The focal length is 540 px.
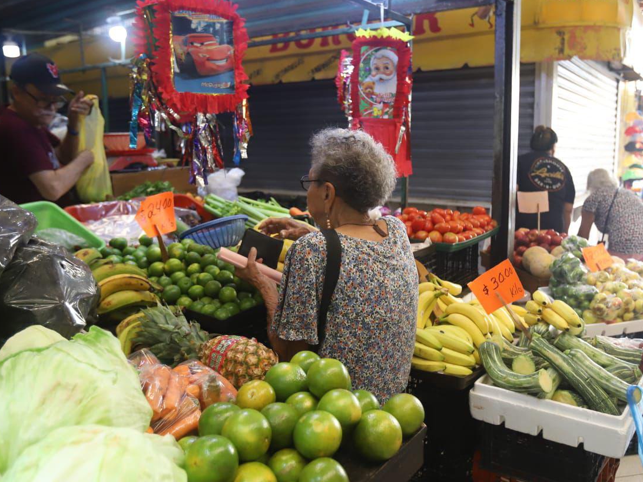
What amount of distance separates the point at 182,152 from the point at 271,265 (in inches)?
48.7

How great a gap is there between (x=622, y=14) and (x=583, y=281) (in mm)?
4168

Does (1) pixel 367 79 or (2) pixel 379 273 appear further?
(1) pixel 367 79

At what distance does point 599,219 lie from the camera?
5525mm

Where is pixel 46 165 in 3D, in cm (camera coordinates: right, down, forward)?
(-182, -50, 364)

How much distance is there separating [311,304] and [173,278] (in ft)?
3.62

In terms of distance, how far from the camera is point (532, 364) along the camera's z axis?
2542mm

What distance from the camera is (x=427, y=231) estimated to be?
14.3 feet

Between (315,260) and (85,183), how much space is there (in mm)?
2858

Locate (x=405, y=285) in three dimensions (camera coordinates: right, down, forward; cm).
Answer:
(37, 19, 232)

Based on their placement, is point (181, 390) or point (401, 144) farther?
point (401, 144)

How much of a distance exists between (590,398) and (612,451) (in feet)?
0.82

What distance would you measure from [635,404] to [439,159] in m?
6.07

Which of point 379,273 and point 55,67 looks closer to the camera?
point 379,273

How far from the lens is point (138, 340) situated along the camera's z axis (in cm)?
239

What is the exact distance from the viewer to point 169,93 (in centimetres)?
329

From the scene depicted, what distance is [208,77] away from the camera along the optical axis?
3414mm

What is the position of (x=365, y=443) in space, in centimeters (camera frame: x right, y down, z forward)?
(11, 48, 129)

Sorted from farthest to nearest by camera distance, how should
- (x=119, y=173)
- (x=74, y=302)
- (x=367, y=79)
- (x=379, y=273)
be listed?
1. (x=119, y=173)
2. (x=367, y=79)
3. (x=379, y=273)
4. (x=74, y=302)

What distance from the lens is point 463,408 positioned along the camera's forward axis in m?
2.63

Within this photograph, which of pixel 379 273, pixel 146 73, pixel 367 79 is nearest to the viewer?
pixel 379 273

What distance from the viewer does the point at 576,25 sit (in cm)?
602

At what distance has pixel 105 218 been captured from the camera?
4019mm
